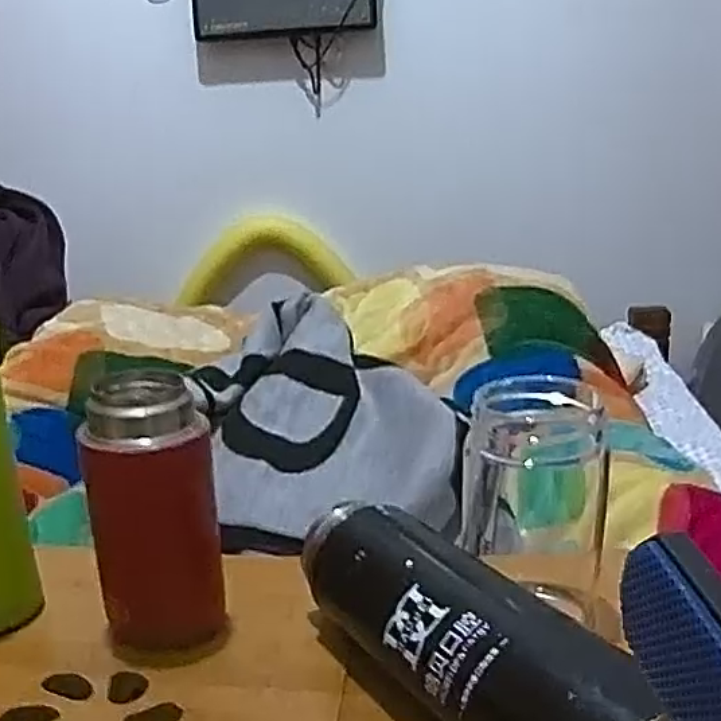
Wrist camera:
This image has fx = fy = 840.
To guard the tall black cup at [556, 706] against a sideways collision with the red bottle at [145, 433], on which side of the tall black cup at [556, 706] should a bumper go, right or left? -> left
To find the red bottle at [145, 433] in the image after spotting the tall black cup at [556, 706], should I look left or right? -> left
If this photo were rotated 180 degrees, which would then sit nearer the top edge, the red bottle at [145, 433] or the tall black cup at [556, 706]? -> the tall black cup
